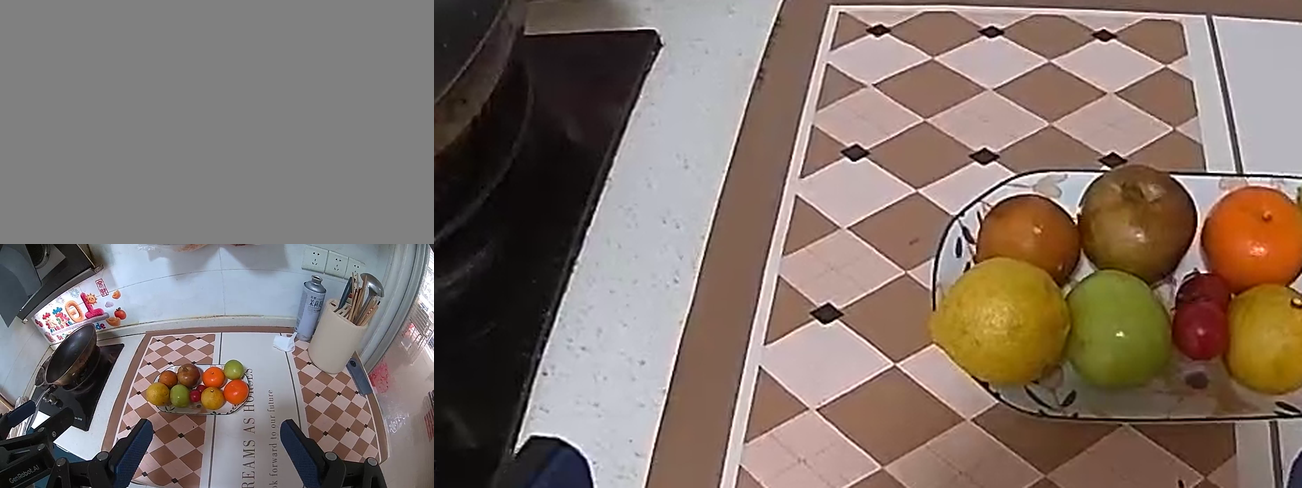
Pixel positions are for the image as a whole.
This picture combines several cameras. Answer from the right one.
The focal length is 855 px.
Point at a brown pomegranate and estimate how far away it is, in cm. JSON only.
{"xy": [1138, 221], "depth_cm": 43.7}
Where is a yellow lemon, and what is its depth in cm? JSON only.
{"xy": [1001, 319], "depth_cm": 39.0}
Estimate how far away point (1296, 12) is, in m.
0.63
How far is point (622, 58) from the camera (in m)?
0.63
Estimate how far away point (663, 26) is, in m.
0.65
